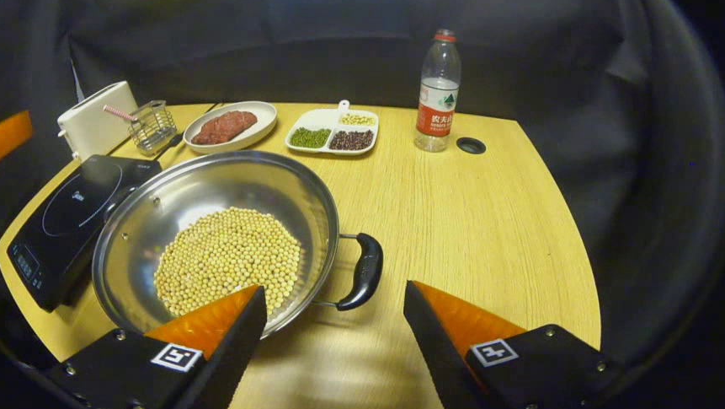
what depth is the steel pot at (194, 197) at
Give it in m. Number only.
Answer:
0.306
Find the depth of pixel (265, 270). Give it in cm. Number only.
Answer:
26.1
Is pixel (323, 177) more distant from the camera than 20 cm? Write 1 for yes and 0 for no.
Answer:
1
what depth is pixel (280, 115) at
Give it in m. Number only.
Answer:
0.548
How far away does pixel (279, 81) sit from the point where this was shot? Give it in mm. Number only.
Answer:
546
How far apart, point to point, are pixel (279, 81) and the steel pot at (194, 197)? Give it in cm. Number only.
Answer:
39.8
